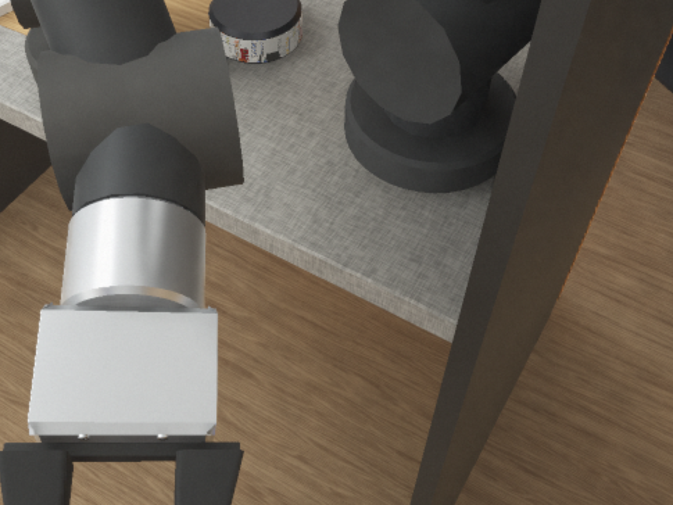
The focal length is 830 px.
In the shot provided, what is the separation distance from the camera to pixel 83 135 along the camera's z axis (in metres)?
0.42

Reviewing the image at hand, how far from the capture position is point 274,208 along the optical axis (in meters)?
0.65

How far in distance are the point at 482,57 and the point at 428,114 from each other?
5.7cm

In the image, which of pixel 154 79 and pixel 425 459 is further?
pixel 425 459

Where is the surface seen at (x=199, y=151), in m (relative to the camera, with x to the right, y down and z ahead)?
(-0.072, -0.053, 0.435)

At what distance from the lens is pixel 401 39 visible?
565 millimetres

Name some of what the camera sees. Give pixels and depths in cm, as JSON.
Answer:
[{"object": "can", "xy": [257, 21], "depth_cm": 72.9}]

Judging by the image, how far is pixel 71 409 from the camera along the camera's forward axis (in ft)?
1.18

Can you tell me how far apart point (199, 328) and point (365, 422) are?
1.11 meters

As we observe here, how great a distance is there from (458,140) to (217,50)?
26.7 centimetres

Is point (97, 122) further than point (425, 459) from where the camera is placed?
No

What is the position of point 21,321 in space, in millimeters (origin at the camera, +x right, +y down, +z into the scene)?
(-599, 131, 1565)

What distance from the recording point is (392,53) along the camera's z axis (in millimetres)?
580

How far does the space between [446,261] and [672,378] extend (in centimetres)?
106.9

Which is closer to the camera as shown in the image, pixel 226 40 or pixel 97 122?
pixel 97 122

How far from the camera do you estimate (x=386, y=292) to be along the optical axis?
609mm

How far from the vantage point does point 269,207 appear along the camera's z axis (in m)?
0.65

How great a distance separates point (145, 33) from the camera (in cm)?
43.2
